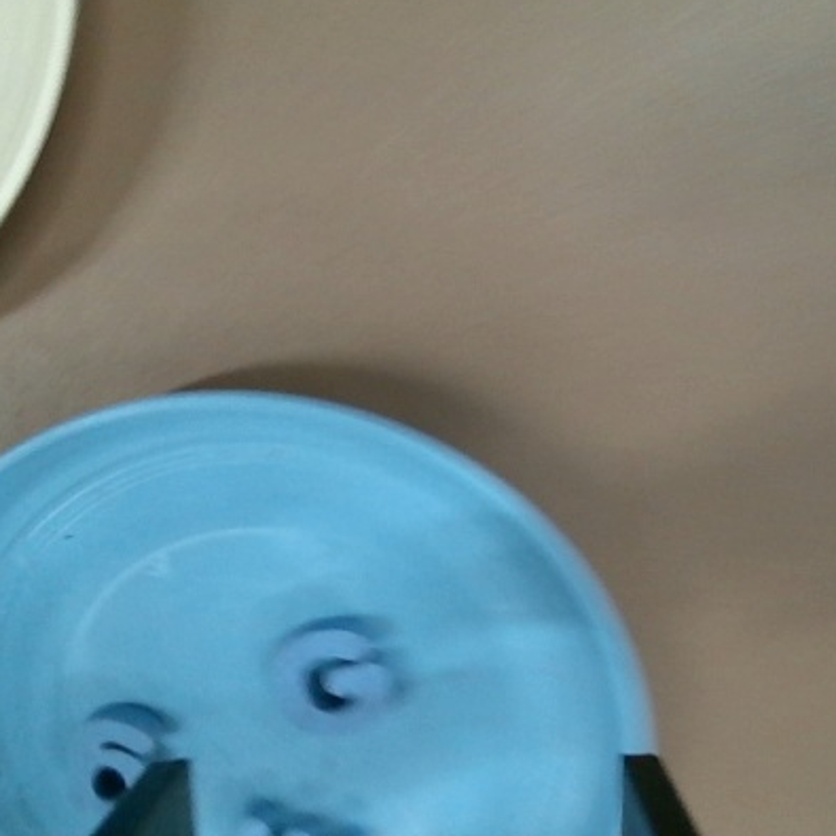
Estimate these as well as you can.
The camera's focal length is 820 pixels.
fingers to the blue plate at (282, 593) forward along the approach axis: 2.2 inches
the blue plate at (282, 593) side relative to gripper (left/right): Left
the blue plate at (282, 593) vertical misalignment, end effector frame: 0.9 inches up
